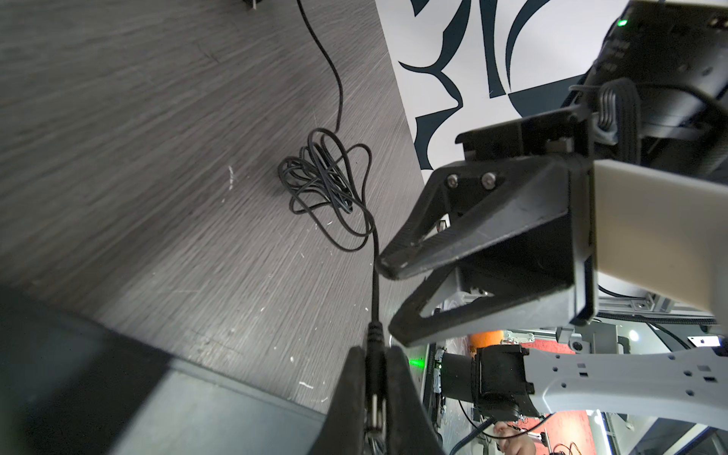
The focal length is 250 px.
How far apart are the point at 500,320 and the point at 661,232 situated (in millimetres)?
65

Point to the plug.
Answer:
(374, 378)

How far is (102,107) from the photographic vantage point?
0.093 m

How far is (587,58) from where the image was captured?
366mm

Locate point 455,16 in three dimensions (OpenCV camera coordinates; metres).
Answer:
(0.124, -0.283, 0.382)

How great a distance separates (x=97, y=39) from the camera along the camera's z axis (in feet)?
0.306

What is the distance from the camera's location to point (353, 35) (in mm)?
277

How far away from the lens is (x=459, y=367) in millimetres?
407

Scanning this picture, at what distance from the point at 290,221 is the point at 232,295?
0.187 feet

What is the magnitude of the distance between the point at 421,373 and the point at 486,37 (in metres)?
0.492

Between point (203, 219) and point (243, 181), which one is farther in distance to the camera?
point (243, 181)

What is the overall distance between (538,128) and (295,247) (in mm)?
153

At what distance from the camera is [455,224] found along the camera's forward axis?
0.331 ft

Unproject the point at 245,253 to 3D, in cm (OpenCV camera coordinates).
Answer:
(-7.0, 1.9, 14.1)

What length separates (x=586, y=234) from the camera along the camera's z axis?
115 mm

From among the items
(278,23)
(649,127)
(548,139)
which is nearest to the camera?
(548,139)

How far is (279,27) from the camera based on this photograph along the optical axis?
17.7 centimetres

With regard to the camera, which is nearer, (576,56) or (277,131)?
(277,131)
